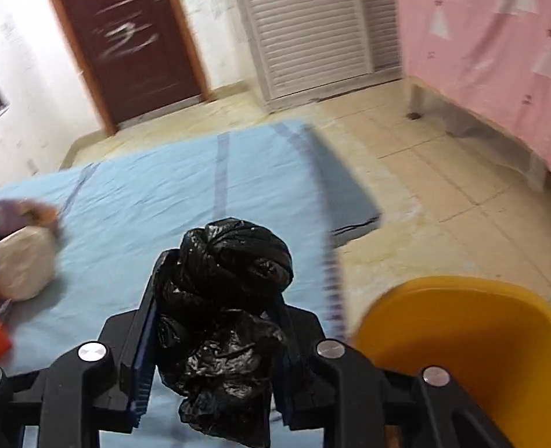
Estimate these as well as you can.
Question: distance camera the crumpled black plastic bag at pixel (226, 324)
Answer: 0.09 m

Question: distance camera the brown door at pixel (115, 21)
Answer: 2.06 m

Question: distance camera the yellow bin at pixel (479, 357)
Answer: 0.32 m

